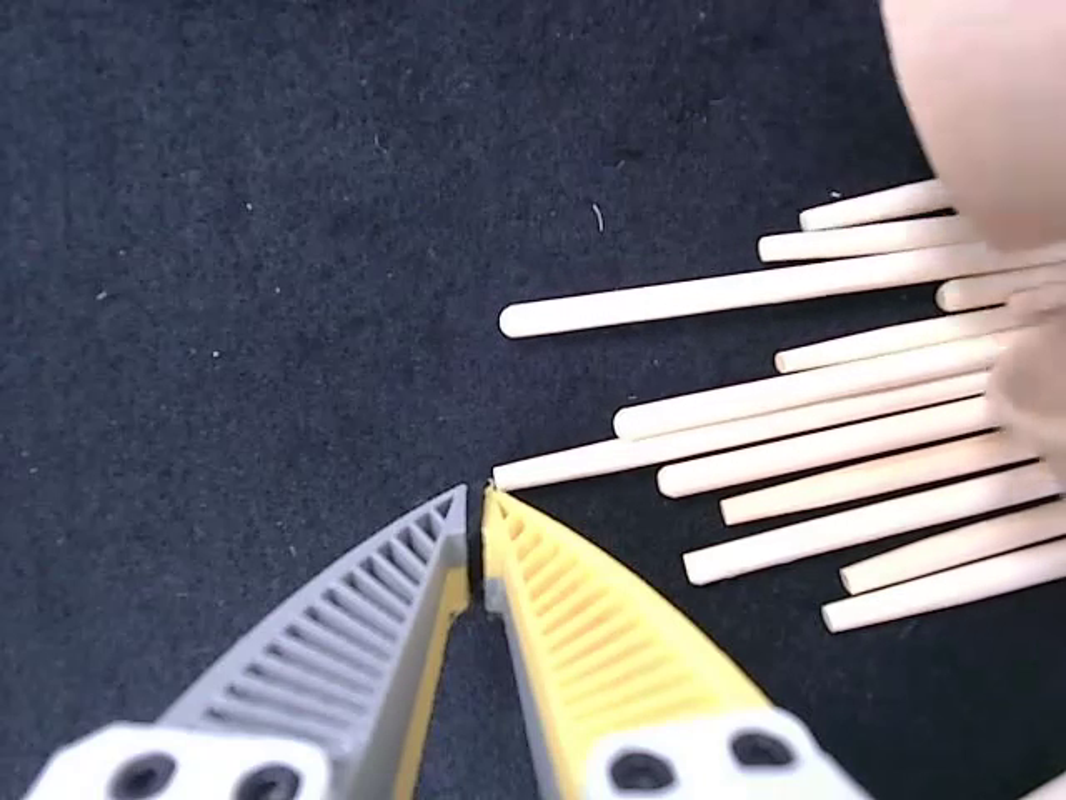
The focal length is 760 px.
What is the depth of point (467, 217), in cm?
13.8
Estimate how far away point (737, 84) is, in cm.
13.8
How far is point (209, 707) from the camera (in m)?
0.080
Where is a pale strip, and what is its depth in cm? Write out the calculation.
Location: (935, 507)
Opposite edges: (687, 569), (1054, 477)
Apparent span = √((1054 - 687)² + (569 - 477)²) = 378 px
Physical span ≈ 6.2 cm
Depth = focal length × physical span / apparent span = 760 × 6.2 / 378 = 12.5 cm
